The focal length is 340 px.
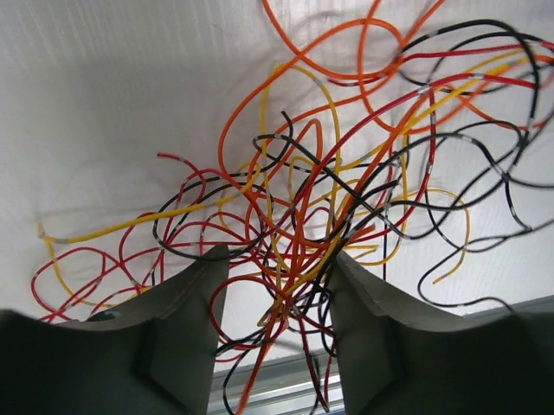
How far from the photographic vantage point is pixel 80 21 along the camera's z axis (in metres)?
0.114

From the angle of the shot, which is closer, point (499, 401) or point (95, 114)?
point (499, 401)

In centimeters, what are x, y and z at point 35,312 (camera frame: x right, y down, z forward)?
(-13.1, 5.4, 18.0)

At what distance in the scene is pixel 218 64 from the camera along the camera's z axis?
0.128 meters

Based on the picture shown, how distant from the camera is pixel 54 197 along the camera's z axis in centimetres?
14.6

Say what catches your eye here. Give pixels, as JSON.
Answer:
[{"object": "cables", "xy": [346, 164]}]

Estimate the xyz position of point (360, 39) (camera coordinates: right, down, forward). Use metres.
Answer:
(0.031, -0.067, 0.130)

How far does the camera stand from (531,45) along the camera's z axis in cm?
14.3

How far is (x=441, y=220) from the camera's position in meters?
0.194

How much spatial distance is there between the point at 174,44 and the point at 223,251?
0.080 meters

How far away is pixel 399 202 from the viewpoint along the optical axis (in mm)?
174

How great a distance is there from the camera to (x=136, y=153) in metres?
0.142

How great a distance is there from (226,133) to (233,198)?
0.100 ft

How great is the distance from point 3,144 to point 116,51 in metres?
0.059

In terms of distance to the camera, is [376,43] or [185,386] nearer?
[185,386]

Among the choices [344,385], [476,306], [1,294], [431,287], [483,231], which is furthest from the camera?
[476,306]

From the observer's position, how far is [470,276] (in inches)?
9.05

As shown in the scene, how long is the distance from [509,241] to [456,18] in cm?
14.9
